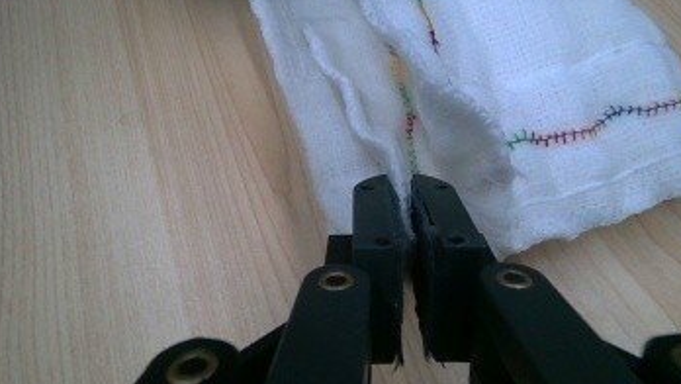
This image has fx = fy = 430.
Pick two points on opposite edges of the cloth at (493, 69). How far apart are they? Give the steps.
Real size ≈ 12.5 cm
Endpoints: (300, 134), (647, 18)
Size in pixels = √((647 - 300)² + (134 - 18)²) = 366 px
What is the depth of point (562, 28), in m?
0.141
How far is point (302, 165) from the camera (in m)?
0.149
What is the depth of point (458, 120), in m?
0.107
